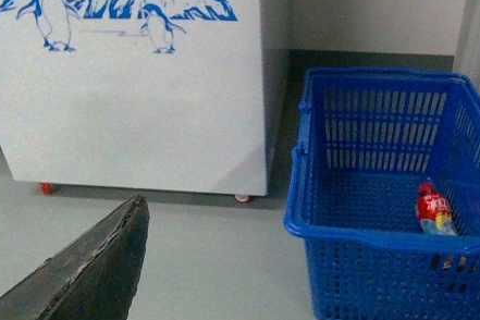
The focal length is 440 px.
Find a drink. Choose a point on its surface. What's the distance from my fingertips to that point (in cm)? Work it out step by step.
Where the fingertips would meet: pixel (321, 212), depth ≈ 10.0 cm
Drink: pixel (434, 209), depth ≈ 77.3 cm
Ahead = object depth − fingertip depth = 77.3 − 10.0 = 67.3 cm
Right of the fingertips ≈ 25.5 cm
Down from the fingertips ≈ 14.6 cm
Distance = √(ahead² + right² + down²) = √(67.3² + 25.5² + 14.6²) = 73.4 cm
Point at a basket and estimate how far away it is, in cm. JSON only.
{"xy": [407, 284], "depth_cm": 59.7}
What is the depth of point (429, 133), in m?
0.901
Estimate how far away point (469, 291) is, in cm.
58.9
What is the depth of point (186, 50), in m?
0.691
